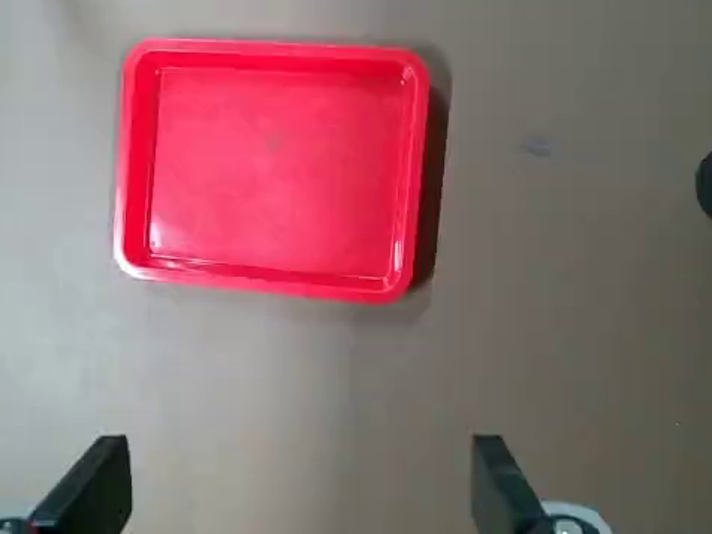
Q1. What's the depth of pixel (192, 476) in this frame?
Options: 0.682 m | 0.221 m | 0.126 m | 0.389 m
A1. 0.682 m

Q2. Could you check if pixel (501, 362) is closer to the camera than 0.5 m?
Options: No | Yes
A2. No

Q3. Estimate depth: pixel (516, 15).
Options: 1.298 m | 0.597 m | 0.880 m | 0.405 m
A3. 0.597 m

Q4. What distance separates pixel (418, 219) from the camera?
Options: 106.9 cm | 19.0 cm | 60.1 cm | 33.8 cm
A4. 60.1 cm

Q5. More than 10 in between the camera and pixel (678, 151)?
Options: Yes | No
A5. Yes

